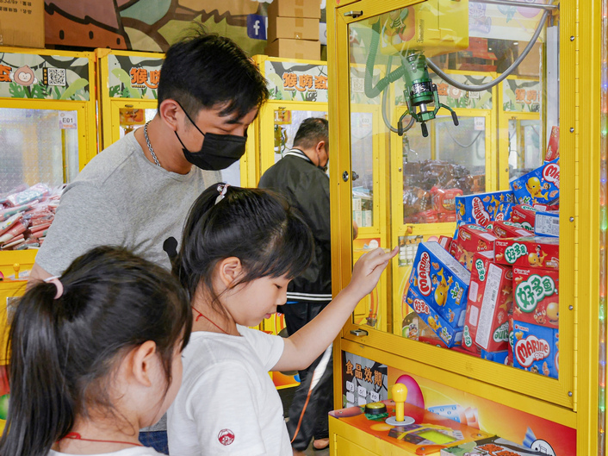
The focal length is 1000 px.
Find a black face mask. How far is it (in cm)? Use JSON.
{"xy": [214, 149], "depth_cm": 210.9}
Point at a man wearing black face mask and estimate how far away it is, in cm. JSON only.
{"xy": [162, 161], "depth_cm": 212.9}
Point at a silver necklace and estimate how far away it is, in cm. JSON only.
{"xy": [149, 145], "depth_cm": 211.9}
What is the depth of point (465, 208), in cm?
211.6
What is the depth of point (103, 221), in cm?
197.4
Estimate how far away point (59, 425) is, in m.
1.54
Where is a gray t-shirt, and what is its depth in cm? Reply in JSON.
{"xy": [122, 208], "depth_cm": 202.1}
